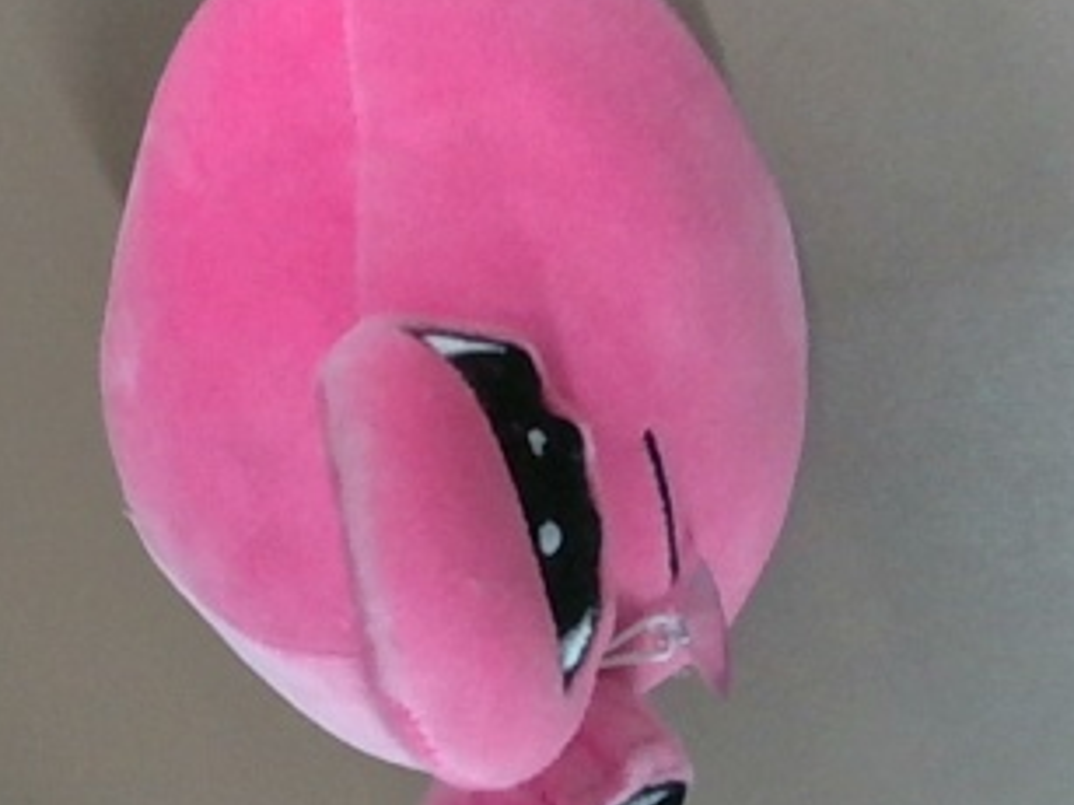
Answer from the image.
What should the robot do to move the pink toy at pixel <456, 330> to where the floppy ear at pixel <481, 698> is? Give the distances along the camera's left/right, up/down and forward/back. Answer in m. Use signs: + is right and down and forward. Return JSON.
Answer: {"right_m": 0.003, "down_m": 0.046, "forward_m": -0.020}
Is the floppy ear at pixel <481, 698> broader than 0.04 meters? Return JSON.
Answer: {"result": false}
